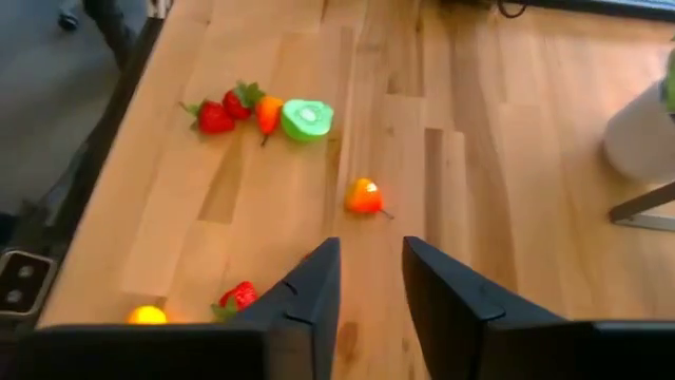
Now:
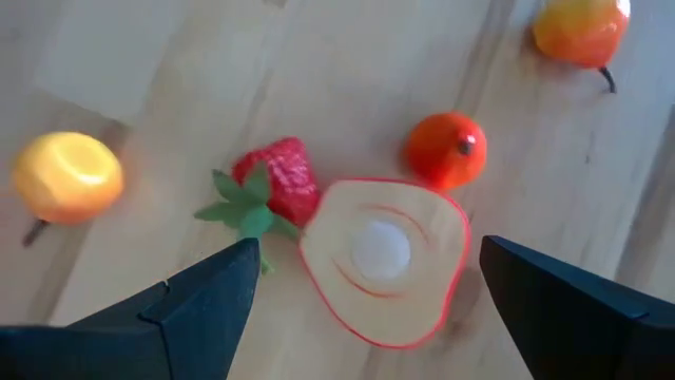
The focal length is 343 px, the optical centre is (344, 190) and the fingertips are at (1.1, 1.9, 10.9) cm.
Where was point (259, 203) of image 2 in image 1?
[234, 313]
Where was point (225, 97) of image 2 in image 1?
[210, 271]
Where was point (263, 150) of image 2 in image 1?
[232, 290]
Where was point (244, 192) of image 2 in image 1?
[226, 311]
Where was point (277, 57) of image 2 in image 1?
[232, 247]
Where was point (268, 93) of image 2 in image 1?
[230, 264]
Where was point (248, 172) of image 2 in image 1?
[226, 301]
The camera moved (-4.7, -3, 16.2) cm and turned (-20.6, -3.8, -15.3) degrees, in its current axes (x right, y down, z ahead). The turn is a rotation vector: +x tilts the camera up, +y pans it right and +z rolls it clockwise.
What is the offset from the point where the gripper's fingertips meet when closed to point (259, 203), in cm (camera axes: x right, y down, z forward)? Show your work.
In image 1: (234, 313)
Lens distortion: small
Corrected for the turn = (234, 313) rotated by (20.6, 3.8, 15.3) degrees = (252, 157)
Parallax in y = 157 − 203 = -46 px
Pixels from centre = 157 − 190 = -33 px
Depth = (focal length × move down − pixels from centre × move ahead) / parallax = (343 × (-3) − (-33) × 16.2) / (-46) = (-1029 − (-534.6)) / (-46) = -494.4 / (-46) = 10.7 cm
Right of the camera = (x − centre x) × depth / focal length = (259 − 344) × 10.7 / 343 = -2.7 cm
Down from the camera = (y − centre y) × depth / focal length = (203 − 190) × 10.7 / 343 = 0.4 cm
From the fingertips = (right, down, depth) − fingertips = (-2.7, 0.4, 10.7) − (1.1, 1.9, 10.9) = (-3.8, -1.5, -0.2) cm
Is that point where the fingertips would close? maybe
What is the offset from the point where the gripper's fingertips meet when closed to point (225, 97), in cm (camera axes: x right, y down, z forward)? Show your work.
In image 1: (210, 271)
Lens distortion: small
Corrected for the turn = (210, 271) rotated by (20.6, 3.8, 15.3) degrees = (236, 113)
Parallax in y = 113 − 97 = 16 px
Pixels from centre = 113 − 190 = -77 px
Depth = (focal length × move down − pixels from centre × move ahead) / parallax = (343 × (-3) − (-77) × 16.2) / 16 = (-1029 − (-1247.4)) / 16 = 218.4 / 16 = 13.7 cm
Right of the camera = (x − centre x) × depth / focal length = (225 − 344) × 13.7 / 343 = -4.8 cm
Down from the camera = (y − centre y) × depth / focal length = (97 − 190) × 13.7 / 343 = -3.7 cm
From the fingertips = (right, down, depth) − fingertips = (-4.8, -3.7, 13.7) − (1.1, 1.9, 10.9) = (-5.9, -5.6, 2.8) cm
Is that point where the fingertips would close? no
